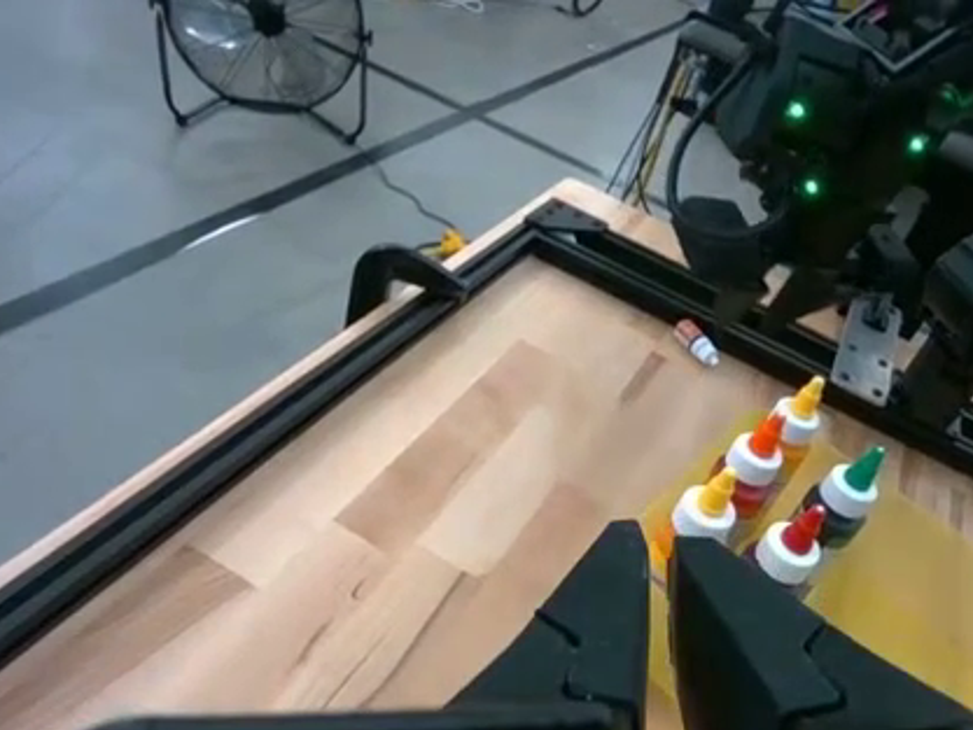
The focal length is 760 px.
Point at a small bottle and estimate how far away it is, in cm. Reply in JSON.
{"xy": [754, 455], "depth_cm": 39.6}
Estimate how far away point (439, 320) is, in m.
0.558
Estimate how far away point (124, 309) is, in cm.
168.7
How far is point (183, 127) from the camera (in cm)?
229.9
